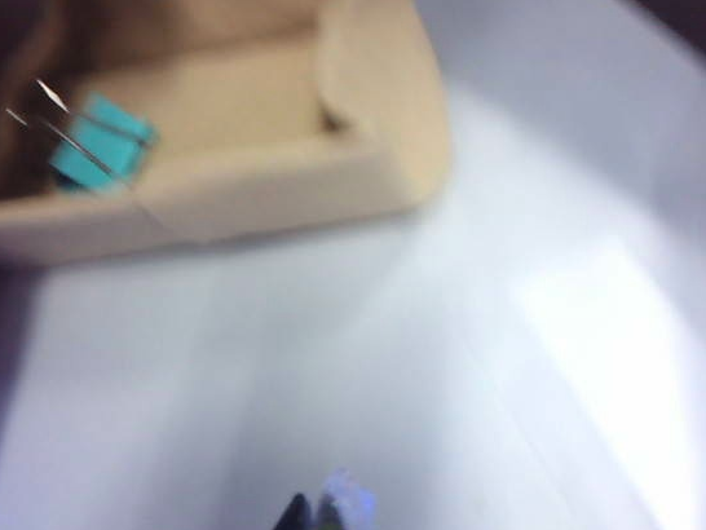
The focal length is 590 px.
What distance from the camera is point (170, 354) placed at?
182 millimetres

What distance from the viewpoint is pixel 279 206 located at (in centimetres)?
16.6

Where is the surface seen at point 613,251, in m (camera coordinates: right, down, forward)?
(0.075, -0.004, 0.168)

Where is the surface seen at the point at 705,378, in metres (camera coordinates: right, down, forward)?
(0.089, 0.029, 0.147)

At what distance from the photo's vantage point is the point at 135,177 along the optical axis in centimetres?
21.4

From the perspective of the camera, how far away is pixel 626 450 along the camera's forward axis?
0.471 ft

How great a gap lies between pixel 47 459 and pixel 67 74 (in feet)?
0.49

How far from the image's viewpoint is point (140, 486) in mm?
165

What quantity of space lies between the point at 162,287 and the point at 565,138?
0.460 feet

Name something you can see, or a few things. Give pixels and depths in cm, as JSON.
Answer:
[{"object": "teal binder clip", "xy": [98, 144], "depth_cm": 21.8}]

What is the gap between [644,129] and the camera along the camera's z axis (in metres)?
0.19

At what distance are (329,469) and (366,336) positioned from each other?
0.04 metres

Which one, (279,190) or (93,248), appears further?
(93,248)

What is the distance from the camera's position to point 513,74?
0.21 meters

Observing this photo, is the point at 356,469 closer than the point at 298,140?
Yes

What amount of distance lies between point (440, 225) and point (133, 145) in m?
0.12

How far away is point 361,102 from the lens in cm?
16.5

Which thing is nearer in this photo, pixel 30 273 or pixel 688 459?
pixel 688 459
